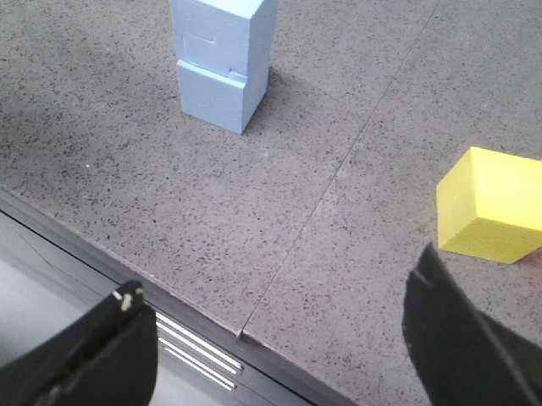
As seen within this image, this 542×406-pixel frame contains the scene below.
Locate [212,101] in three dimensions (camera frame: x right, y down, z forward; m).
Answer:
(-0.047, -0.077, 0.352)

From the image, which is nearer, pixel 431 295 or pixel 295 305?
pixel 431 295

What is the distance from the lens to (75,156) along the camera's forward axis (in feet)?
1.14

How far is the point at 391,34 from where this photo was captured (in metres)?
0.47

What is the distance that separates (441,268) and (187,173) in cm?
25.8

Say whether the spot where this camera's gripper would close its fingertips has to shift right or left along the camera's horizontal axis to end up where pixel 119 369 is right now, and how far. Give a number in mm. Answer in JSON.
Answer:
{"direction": "left", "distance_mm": 36}

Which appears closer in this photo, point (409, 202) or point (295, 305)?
point (295, 305)

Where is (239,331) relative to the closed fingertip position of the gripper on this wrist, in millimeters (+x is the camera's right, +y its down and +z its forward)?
(-23, 65, 175)

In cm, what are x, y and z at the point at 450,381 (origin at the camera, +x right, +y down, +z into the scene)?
(3.9, 4.0, 9.0)

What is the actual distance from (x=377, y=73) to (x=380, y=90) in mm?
23

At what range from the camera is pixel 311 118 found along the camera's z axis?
0.39m

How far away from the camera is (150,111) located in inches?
14.89

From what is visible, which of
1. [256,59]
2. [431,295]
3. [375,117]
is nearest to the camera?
[431,295]

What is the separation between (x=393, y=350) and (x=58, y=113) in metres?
0.33

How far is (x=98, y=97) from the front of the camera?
1.246 feet

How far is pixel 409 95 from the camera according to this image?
423mm

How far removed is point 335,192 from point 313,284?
0.09 meters

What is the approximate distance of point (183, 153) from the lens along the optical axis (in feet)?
1.18

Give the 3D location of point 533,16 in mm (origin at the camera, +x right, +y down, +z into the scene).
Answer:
(325, -217, 514)

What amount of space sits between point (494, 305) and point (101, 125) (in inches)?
13.85

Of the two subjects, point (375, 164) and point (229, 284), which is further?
point (375, 164)

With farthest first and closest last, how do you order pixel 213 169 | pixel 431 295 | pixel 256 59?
1. pixel 213 169
2. pixel 256 59
3. pixel 431 295

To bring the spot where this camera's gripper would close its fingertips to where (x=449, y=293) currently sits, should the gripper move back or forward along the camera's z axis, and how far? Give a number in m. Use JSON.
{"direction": "back", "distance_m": 0.018}

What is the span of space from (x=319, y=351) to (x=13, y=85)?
1.133ft

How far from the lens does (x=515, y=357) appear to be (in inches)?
2.88

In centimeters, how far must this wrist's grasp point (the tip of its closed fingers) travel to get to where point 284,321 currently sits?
19.1

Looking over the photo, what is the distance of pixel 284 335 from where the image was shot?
0.29 meters
